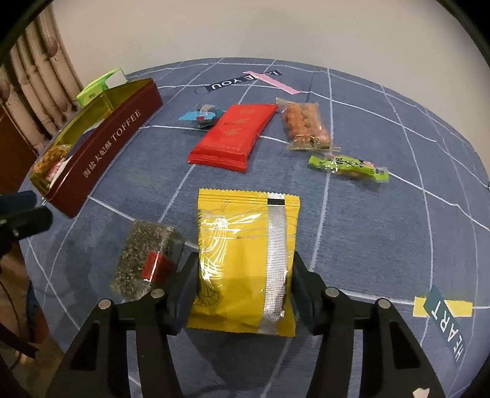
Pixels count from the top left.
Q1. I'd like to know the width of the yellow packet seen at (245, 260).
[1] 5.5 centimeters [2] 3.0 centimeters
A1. 1

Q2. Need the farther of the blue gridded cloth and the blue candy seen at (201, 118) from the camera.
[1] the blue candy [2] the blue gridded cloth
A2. 1

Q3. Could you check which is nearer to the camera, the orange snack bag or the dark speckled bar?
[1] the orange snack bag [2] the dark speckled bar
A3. 2

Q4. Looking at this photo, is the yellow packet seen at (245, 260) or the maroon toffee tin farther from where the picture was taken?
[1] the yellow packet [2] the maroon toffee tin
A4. 2

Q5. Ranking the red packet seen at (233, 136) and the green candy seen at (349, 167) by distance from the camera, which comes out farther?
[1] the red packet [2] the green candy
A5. 1

